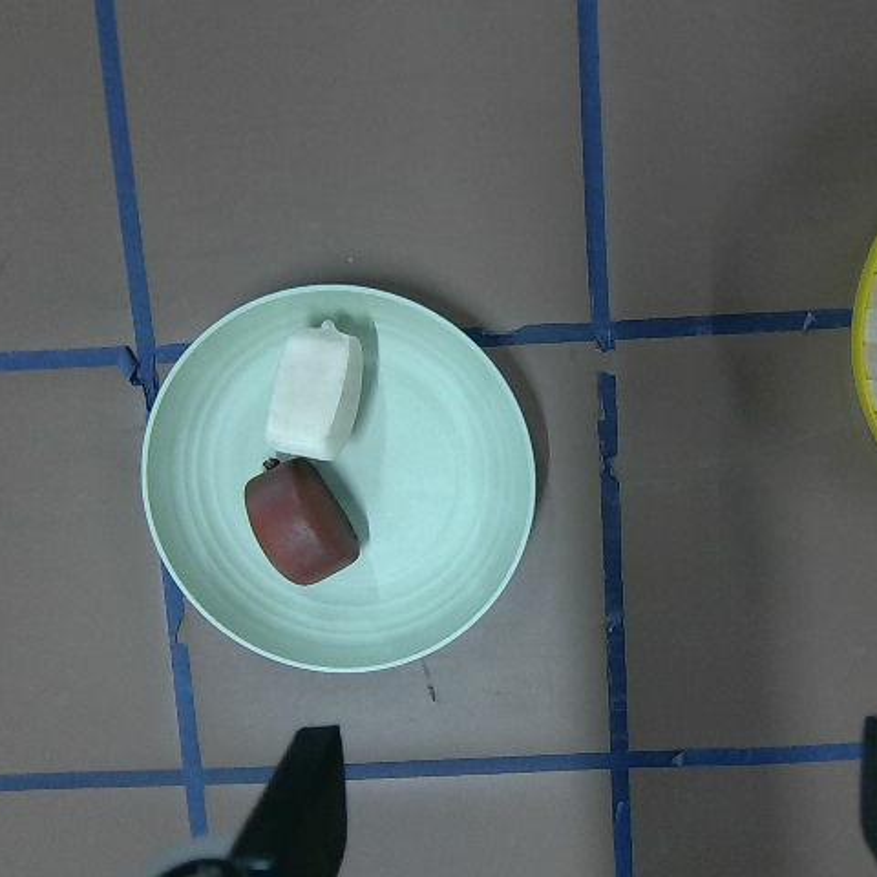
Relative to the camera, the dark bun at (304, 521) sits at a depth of 41.9 cm.
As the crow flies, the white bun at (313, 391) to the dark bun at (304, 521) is 6.4 cm.
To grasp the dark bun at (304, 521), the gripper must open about 4.3 cm.
